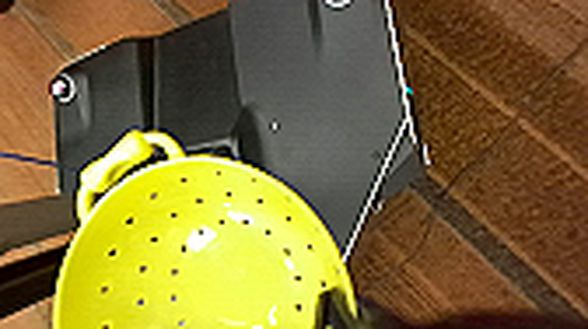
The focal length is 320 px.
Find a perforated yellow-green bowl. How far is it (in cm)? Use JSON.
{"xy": [229, 267], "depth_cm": 16.1}
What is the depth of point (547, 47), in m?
0.592
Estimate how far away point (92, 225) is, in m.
0.139
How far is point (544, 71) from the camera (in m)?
0.595
